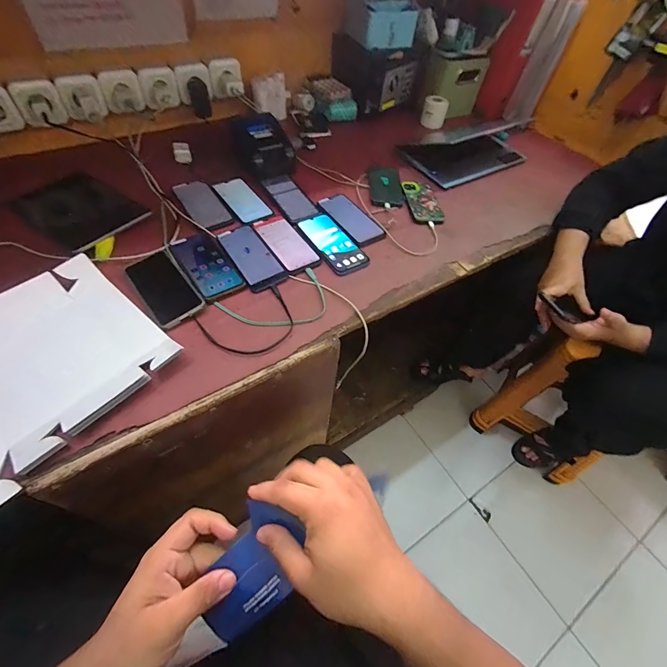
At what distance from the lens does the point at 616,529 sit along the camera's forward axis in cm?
106.3

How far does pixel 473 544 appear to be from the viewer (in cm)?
113.1

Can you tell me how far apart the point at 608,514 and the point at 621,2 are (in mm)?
1409

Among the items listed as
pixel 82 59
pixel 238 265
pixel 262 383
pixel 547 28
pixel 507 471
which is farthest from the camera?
pixel 507 471

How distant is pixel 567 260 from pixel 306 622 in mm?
779

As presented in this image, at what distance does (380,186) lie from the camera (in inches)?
32.47

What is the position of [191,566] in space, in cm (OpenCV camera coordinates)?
(-12.0, 19.7, 28.8)

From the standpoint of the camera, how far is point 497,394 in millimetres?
1248

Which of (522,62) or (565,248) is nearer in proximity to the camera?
(565,248)

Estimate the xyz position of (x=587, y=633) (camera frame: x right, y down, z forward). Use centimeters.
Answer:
(90.2, 106.7, 121.3)

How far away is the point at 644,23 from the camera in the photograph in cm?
79.4

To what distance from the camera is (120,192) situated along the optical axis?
0.87 metres

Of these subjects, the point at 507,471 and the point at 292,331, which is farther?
the point at 507,471

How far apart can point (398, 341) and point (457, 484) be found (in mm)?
556

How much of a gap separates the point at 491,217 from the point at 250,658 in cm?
87.4

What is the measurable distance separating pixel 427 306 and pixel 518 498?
0.73 metres

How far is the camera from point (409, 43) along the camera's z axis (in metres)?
0.97

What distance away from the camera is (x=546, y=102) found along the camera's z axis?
3.386 ft

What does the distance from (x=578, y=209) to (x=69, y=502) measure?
3.812 feet

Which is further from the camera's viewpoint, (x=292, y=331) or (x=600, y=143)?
(x=600, y=143)

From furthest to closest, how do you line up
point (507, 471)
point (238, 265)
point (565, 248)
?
1. point (507, 471)
2. point (565, 248)
3. point (238, 265)

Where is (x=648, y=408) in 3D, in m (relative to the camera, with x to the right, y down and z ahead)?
(0.690, 0.165, 0.749)

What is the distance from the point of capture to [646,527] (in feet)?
3.98
